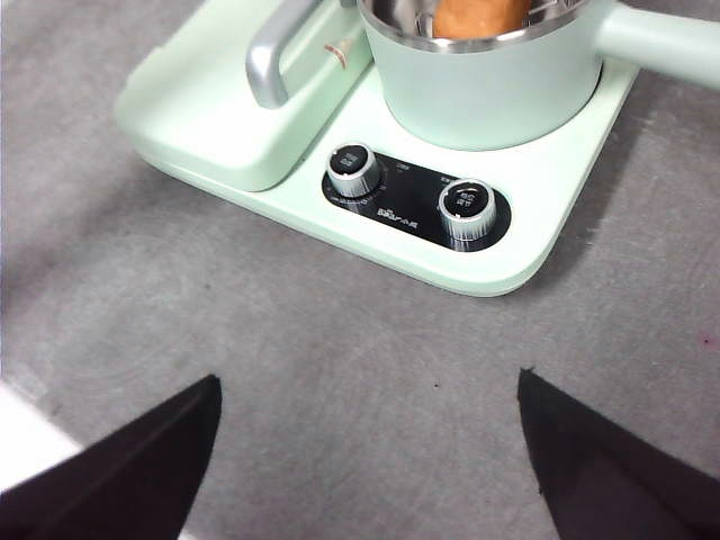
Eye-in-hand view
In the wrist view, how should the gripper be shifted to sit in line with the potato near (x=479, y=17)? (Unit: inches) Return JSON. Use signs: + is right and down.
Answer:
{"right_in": 2.5, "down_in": -4.0}
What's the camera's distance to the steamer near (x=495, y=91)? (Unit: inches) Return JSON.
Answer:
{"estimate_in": 11.7}
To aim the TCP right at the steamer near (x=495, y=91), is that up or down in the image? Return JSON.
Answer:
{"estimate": "up"}
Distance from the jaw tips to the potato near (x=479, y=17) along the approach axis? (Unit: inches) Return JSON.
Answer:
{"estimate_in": 8.7}
